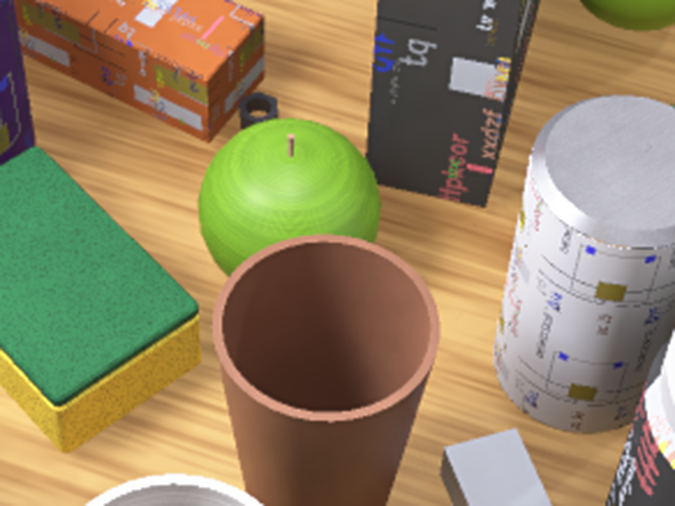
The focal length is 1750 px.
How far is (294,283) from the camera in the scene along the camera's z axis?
1.907ft

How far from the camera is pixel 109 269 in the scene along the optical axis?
0.649 metres

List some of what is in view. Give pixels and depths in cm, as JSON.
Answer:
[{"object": "can", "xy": [604, 257], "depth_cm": 57.0}, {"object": "cup", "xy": [327, 359], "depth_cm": 61.3}]

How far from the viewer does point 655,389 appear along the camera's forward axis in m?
0.562

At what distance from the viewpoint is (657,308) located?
23.39 inches

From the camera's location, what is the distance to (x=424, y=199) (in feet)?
2.379

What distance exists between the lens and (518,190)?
730 mm

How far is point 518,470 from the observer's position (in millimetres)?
626

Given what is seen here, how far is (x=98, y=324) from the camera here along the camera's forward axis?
63.3cm
